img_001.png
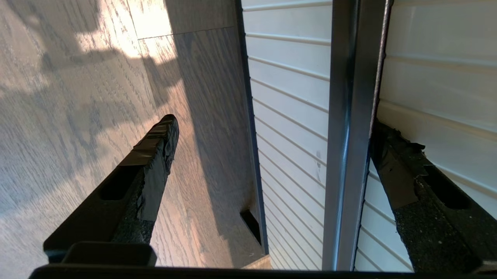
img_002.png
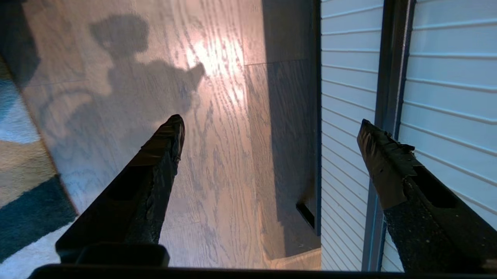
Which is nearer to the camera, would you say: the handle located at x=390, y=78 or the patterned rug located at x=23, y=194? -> the handle
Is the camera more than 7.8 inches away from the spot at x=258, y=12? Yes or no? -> yes
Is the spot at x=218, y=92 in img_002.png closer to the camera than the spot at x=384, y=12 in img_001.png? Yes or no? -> no
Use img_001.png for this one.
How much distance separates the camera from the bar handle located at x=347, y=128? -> 5.2 inches
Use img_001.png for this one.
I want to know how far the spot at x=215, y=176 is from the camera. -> 16.8 inches
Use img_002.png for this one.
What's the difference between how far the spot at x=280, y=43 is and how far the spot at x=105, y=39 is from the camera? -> 2.9 inches
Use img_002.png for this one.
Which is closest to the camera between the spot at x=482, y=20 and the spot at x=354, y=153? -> the spot at x=482, y=20
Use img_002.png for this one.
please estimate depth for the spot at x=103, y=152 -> 17.3 inches
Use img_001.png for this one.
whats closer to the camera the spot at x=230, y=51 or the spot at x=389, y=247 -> the spot at x=389, y=247
